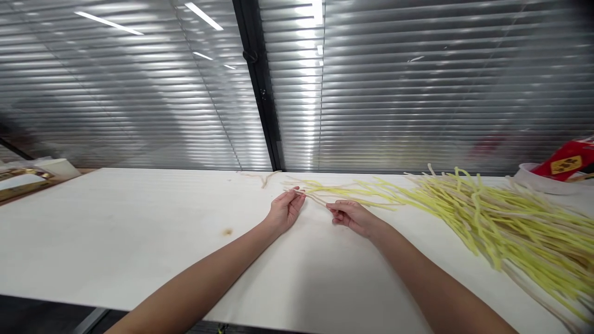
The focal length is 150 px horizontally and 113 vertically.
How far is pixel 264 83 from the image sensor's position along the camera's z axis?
38.5 centimetres

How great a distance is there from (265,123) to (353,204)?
1.284ft

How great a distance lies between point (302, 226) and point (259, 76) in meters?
0.508

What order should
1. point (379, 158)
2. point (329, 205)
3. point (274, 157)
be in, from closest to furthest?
point (329, 205) → point (274, 157) → point (379, 158)

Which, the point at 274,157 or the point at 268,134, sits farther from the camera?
the point at 274,157

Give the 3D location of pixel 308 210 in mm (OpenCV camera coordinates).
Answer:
(17, 162, 394)

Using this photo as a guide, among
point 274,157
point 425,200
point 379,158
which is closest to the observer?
point 425,200

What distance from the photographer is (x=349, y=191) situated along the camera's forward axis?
448mm

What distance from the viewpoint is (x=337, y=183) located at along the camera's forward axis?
0.487 m

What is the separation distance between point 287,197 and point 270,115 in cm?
32.6

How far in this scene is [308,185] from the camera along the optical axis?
0.481 metres

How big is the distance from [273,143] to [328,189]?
0.889 ft

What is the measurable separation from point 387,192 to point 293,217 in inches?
11.65

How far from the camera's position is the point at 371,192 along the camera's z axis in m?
0.440

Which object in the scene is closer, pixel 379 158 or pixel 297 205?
pixel 297 205

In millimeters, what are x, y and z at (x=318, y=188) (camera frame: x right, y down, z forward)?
(50, 98, 463)

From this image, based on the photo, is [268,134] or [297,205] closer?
[297,205]

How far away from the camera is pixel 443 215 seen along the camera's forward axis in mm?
352

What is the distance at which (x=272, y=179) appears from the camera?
1.680 ft

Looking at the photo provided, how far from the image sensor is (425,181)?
46.7 centimetres

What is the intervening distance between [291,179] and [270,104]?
318 mm

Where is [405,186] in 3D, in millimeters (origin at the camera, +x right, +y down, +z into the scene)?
(322, 88, 456)

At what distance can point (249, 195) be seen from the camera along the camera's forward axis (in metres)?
0.451
